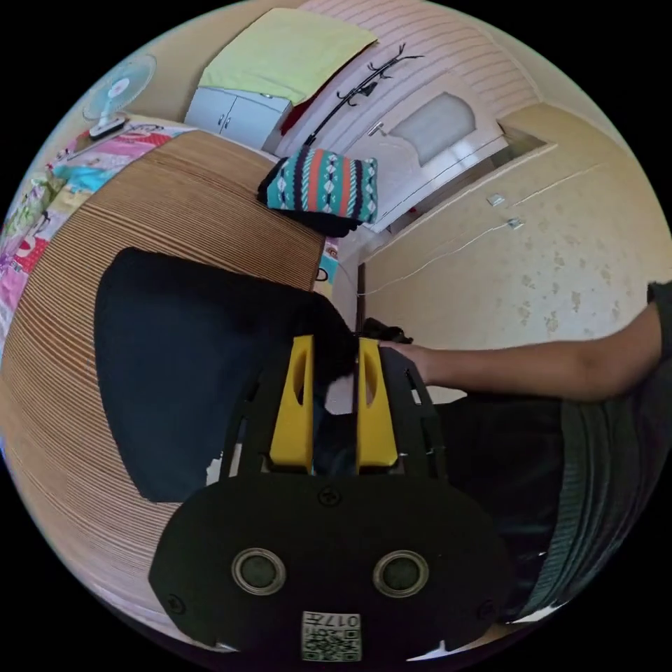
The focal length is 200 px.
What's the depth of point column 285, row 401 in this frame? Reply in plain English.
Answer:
It's 8.1 centimetres away.
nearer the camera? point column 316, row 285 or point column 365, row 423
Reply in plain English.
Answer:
Looks like point column 365, row 423.
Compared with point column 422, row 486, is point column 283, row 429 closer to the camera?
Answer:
no
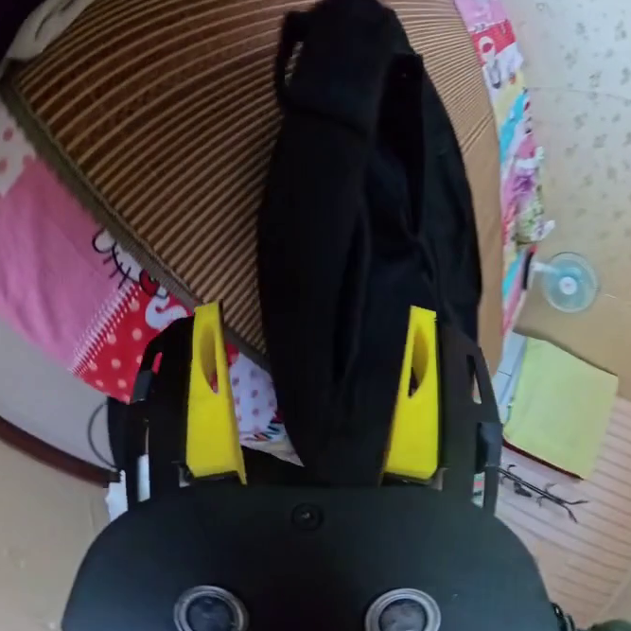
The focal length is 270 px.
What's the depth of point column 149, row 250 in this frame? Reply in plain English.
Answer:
It's 15.4 centimetres away.
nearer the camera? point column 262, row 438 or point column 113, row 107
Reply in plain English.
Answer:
Looks like point column 113, row 107.
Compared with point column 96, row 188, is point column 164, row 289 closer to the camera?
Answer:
no
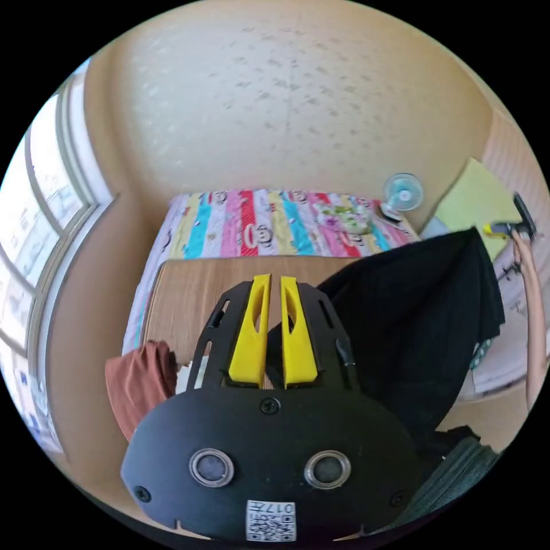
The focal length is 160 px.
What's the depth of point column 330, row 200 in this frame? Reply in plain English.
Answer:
It's 111.5 centimetres away.
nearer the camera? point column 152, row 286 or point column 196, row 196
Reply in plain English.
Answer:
Looks like point column 152, row 286.
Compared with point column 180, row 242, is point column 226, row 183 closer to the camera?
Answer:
no
